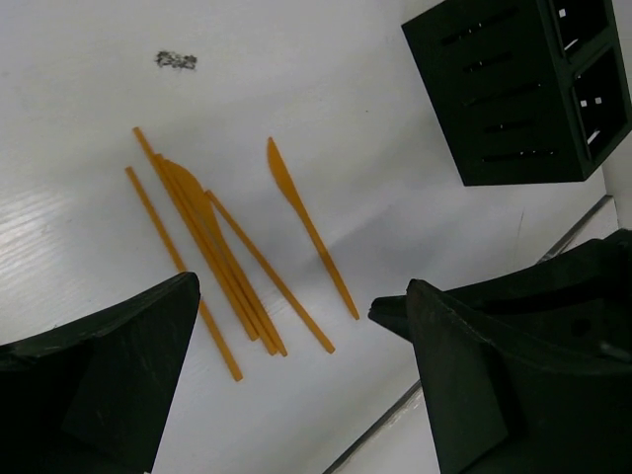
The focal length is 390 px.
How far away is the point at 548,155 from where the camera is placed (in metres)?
0.347

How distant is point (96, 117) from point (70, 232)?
7.9 centimetres

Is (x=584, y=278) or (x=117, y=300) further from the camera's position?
(x=117, y=300)

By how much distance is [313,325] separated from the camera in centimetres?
35.6

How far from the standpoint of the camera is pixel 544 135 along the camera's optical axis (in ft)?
1.114

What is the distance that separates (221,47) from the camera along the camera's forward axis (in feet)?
0.974

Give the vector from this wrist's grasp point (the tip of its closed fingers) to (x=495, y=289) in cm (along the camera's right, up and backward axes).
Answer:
(9.4, -0.7, -4.0)

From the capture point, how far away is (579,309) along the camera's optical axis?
5.91 inches

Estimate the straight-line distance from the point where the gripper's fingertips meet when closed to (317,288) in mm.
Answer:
211

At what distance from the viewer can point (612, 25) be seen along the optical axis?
0.337 meters

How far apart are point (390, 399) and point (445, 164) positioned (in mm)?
264

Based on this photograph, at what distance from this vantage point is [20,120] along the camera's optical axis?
23.8 cm

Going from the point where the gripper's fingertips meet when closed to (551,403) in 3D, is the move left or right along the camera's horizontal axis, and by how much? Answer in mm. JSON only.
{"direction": "right", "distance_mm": 42}

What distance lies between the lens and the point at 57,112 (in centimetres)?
24.7

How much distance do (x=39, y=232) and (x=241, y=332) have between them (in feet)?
0.528

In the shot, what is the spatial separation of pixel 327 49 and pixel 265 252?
18.8 centimetres

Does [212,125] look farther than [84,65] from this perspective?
Yes

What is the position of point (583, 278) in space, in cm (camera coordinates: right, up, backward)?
(10.8, -1.6, -15.5)

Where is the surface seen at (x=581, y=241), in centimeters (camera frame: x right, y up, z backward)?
(40.1, -0.1, -58.1)

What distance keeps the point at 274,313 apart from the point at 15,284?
184 millimetres

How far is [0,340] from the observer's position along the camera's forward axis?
0.242 metres

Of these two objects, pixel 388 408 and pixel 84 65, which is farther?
pixel 388 408

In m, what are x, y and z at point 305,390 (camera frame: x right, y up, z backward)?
(-0.010, -0.140, -0.360)

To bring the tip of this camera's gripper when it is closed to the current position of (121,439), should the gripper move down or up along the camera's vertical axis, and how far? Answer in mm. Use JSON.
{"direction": "down", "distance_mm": 32}

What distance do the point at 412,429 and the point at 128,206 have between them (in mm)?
369

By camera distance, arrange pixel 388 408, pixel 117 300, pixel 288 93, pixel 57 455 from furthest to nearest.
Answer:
pixel 388 408 → pixel 288 93 → pixel 117 300 → pixel 57 455

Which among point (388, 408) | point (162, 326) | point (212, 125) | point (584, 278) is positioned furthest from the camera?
point (388, 408)
